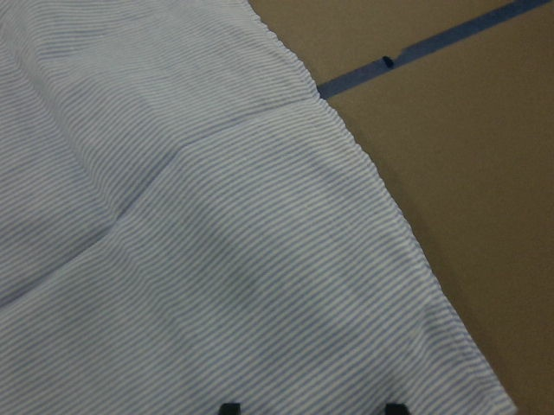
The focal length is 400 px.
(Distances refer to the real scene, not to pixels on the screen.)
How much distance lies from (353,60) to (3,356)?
0.218 metres

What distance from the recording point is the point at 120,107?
0.189 metres

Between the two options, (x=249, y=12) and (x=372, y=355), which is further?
(x=249, y=12)

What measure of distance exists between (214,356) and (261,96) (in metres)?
0.122

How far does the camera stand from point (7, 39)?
0.217 meters

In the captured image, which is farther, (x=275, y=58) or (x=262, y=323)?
(x=275, y=58)

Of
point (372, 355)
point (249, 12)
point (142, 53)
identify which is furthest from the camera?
point (249, 12)

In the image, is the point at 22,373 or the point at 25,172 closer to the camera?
the point at 22,373

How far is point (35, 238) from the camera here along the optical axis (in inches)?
7.16

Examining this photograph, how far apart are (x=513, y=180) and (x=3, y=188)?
0.238 meters

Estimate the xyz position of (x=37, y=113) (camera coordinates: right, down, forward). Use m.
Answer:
(-0.122, -0.047, 0.203)

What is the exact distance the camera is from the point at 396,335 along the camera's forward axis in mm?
156

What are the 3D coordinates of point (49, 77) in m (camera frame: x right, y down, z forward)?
(-0.113, -0.064, 0.198)

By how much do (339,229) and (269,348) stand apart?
5.6 cm

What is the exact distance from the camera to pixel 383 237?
170mm

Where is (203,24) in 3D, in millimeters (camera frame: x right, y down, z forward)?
(-42, -103, 227)

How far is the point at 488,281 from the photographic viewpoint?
167 mm

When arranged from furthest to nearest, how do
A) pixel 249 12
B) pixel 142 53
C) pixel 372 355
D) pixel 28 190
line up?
1. pixel 249 12
2. pixel 142 53
3. pixel 28 190
4. pixel 372 355

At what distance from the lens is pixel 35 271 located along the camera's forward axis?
17.8 centimetres

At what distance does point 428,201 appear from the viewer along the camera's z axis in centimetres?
18.4

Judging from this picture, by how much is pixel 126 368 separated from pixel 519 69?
9.31 inches

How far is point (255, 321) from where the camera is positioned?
0.158 m
